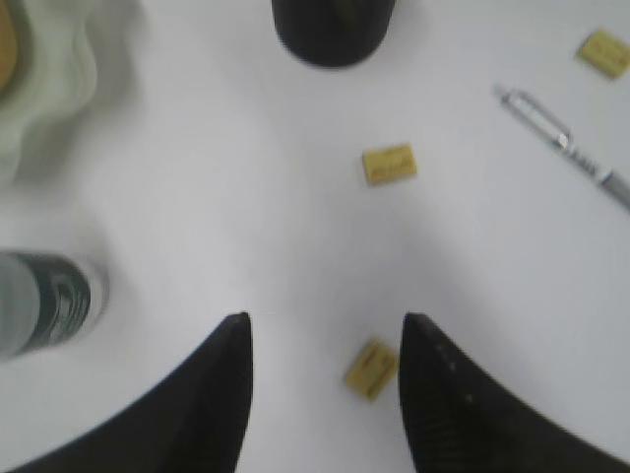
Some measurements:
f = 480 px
> Find the plate and give the pixel.
(50, 90)
> At which pixel can you see a yellow eraser, and how far away, in millimeters?
(370, 369), 291 mm
